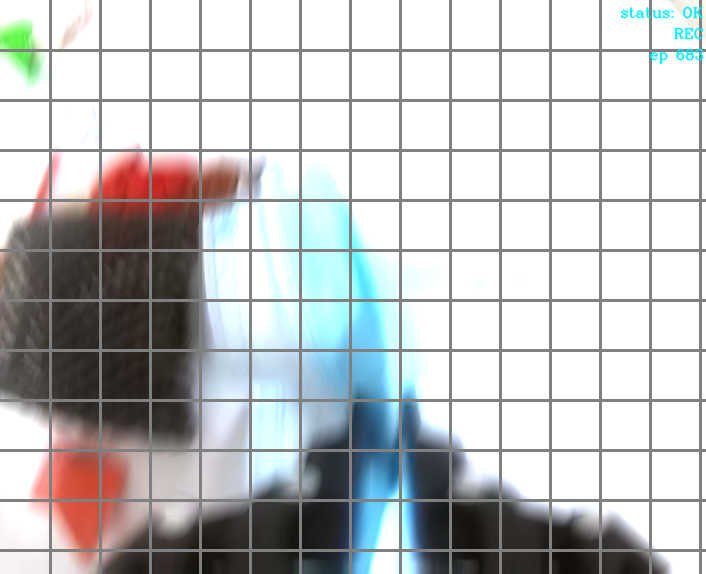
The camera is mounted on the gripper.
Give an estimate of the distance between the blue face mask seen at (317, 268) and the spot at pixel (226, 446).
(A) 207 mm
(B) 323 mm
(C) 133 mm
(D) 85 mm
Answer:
(D)
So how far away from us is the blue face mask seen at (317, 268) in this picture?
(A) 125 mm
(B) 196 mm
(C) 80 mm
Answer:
(A)
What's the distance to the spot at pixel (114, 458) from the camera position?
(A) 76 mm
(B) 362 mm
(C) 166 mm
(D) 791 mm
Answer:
(C)
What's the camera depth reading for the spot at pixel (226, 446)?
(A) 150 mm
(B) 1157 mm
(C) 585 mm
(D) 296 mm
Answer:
(A)
